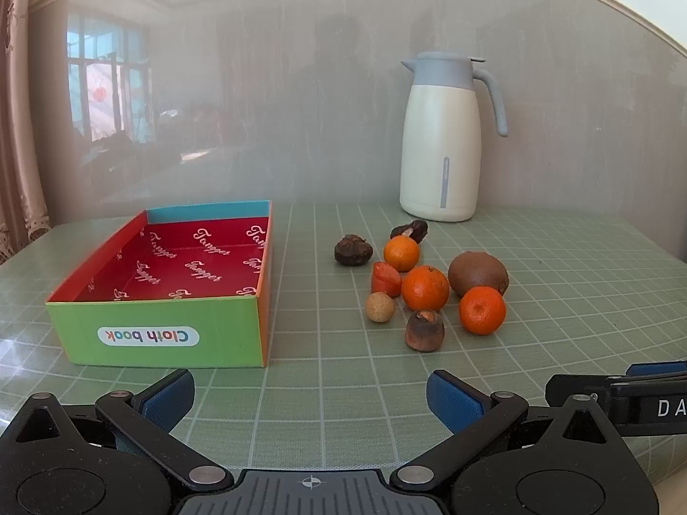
gripper opening for the dark wrinkled round fruit at <352, 251> (centimeters): 3.5
closest to lens, the large orange mandarin at <424, 287> or the box: box
3D dist the box at <134, 311> to the large orange mandarin at <424, 287> (centimeters): 21.3
the dark wrinkled round fruit at <352, 251> ↔ the brown fuzzy kiwi at <474, 268> distance (centimeters): 12.7
